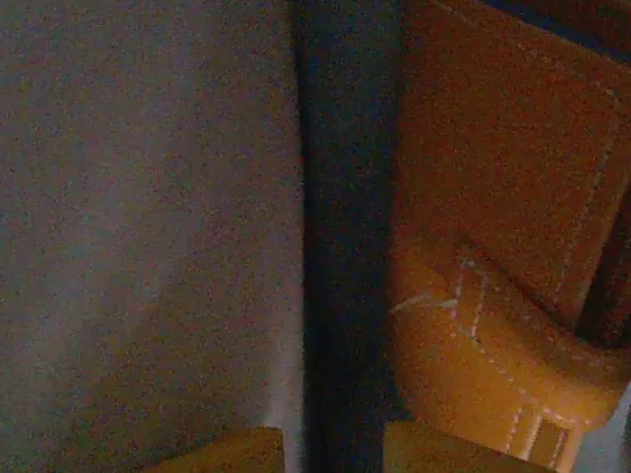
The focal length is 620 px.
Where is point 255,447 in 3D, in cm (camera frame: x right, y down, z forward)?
(-0.8, 2.8, 8.1)

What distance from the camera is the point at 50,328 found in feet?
0.253

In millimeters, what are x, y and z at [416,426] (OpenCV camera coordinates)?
(14, 27, 87)

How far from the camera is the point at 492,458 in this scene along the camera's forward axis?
0.076 meters

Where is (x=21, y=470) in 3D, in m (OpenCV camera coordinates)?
(-0.035, 0.028, 0.073)

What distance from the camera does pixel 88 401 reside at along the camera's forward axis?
0.267ft

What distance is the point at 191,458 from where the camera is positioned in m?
0.078

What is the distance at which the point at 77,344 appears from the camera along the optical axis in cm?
8.1

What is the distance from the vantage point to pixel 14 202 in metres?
0.072

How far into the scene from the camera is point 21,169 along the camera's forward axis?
73 millimetres

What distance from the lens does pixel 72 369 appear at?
3.14 inches

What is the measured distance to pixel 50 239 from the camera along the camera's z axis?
0.077 metres
